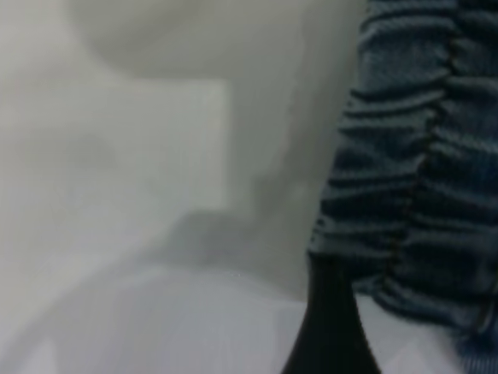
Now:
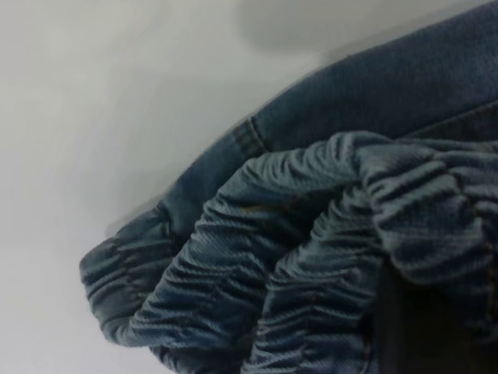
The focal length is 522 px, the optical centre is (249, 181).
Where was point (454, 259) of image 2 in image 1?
moved
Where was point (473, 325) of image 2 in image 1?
on the gripper
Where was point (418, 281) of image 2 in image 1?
on the gripper
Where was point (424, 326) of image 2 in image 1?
on the gripper
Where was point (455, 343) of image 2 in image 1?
on the gripper
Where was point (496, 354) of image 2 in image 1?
on the gripper
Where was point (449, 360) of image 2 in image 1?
on the gripper
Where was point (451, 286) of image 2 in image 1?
on the gripper
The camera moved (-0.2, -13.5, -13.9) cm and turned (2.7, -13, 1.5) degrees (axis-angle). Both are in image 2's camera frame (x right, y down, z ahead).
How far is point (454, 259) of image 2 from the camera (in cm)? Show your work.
Match in image 1: it moved, so can't triangulate
Depth by eye ~ 10.9 cm
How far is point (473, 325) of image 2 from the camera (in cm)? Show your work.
Match in image 1: it moves with the camera, so can't triangulate
Depth by eye ~ 10.8 cm
